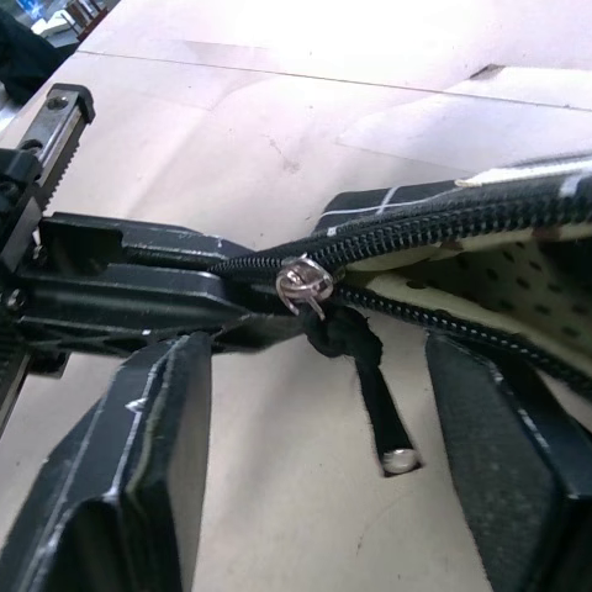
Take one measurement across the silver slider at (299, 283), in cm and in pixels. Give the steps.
Real size ≈ 1.1 cm
Endpoints: (276, 276), (331, 293)
Size in pixels = √((331 − 276)² + (293 − 276)²) = 58 px
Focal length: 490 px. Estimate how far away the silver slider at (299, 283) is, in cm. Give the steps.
Depth = focal length × real size / size in pixels = 490 × 1.1 / 58 = 9.3 cm
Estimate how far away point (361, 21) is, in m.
0.274
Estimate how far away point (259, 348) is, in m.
0.122
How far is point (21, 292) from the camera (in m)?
0.114
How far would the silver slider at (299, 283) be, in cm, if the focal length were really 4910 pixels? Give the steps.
Depth = focal length × real size / size in pixels = 4910 × 1.1 / 58 = 93.1 cm
